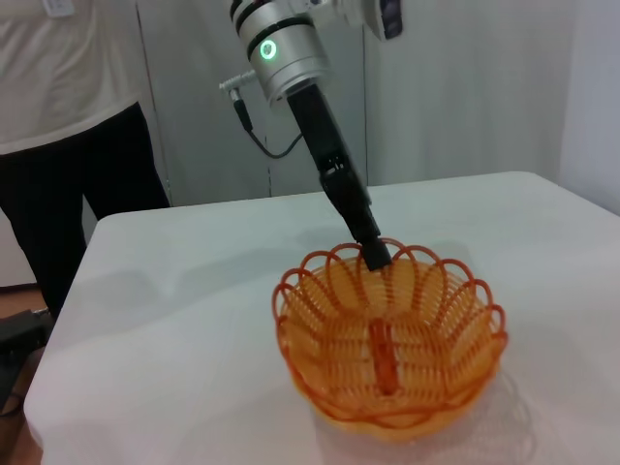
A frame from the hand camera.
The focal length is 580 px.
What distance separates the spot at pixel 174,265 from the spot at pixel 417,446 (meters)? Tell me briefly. From the spot at pixel 174,265 to the spot at pixel 417,446 it is 0.33 m.
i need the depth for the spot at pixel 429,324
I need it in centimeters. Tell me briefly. The spot at pixel 429,324 appears at a camera distance of 44 cm.
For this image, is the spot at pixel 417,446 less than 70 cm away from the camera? Yes.
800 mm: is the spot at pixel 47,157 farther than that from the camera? Yes.
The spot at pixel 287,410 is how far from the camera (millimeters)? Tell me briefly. Looking through the camera, the spot at pixel 287,410 is about 397 mm away.
